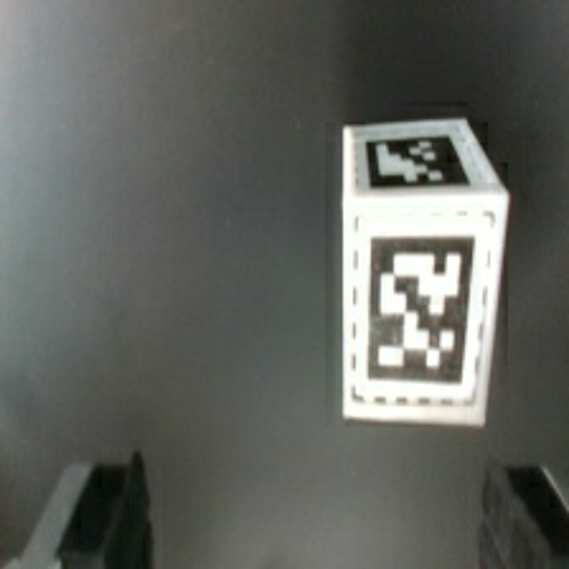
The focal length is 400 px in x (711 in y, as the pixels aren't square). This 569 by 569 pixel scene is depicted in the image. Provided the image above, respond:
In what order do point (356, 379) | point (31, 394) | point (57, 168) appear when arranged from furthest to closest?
1. point (31, 394)
2. point (57, 168)
3. point (356, 379)

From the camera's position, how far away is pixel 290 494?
142mm

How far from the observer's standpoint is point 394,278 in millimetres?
83

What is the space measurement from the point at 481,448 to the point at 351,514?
0.044 m

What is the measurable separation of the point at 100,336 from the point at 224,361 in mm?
42

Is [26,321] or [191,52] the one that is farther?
[26,321]

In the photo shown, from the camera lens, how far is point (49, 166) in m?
0.119

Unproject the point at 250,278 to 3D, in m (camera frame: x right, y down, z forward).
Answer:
(-0.012, 0.000, 0.122)

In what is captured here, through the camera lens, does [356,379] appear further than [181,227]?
No

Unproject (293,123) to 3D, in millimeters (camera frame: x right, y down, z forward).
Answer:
(1, -24, 108)

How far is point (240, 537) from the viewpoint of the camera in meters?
0.151

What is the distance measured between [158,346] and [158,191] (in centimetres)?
3.1

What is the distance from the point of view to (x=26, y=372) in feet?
0.464

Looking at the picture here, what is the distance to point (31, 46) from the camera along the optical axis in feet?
0.362

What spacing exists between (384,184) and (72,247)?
0.319 feet

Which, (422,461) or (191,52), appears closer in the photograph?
(191,52)

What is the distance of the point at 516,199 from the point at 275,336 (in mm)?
71

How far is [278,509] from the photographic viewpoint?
145mm

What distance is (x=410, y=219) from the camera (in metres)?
0.079

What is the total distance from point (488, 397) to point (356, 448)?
42mm

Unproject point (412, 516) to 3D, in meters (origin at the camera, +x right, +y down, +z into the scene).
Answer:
(0.043, 0.046, 0.139)

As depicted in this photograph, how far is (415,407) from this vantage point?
0.089 metres

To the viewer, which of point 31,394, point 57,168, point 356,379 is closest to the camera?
point 356,379
